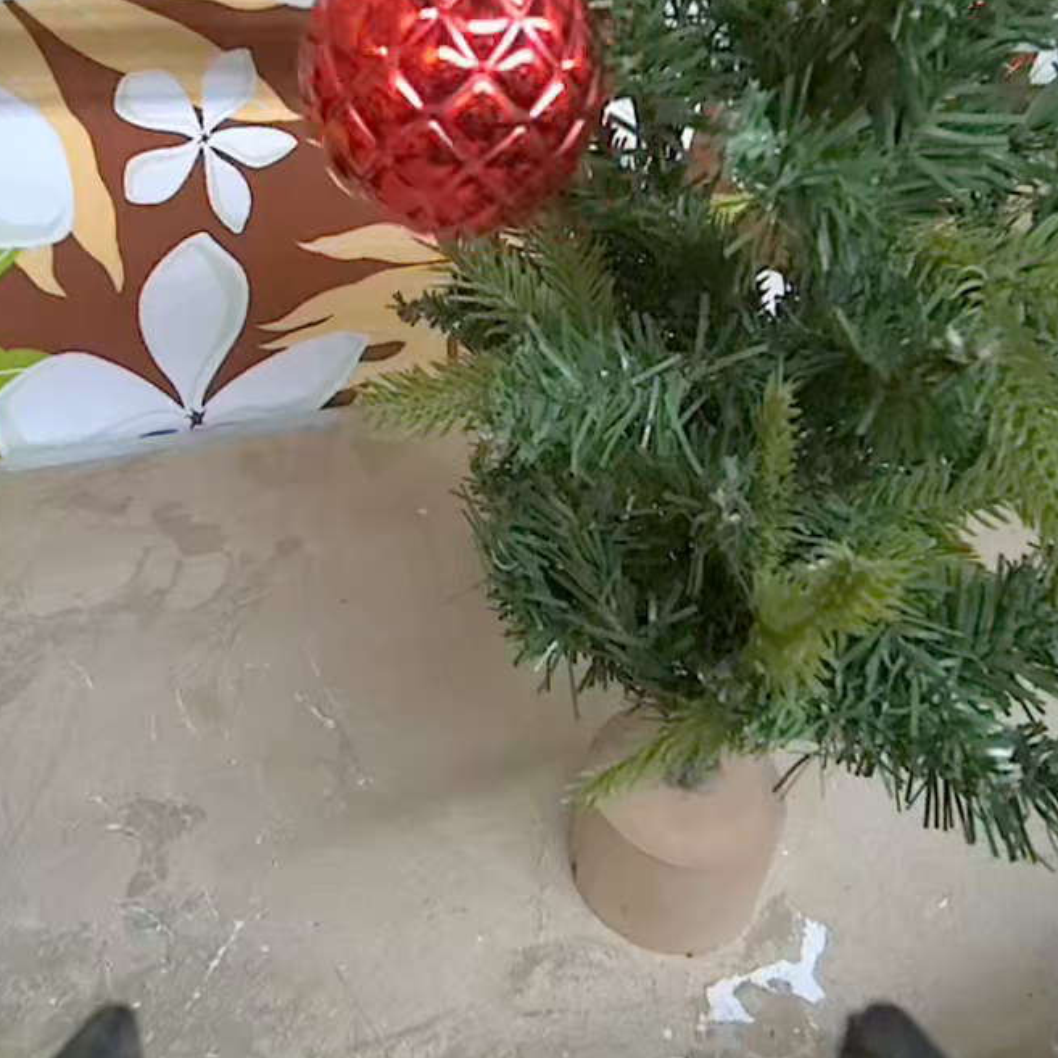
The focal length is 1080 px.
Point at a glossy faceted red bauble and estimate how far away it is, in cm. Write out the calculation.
Position in the image: (445, 57)
Edge pixels: (303, 73), (599, 73)
Span in the image = 599 - 303 = 296 px
Actual span ≈ 5.4 cm
Distance = focal length × actual span / span in the image = 1080 × 5.4 / 296 = 19.7 cm
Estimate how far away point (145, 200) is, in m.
0.597
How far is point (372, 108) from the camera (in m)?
0.188
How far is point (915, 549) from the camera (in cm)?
21.8
